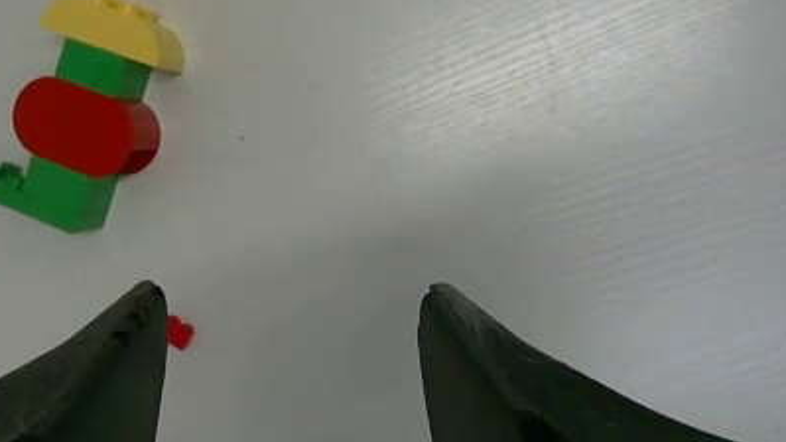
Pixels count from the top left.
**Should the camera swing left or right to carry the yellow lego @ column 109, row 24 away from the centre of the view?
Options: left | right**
right

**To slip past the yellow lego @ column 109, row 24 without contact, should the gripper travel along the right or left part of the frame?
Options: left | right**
right

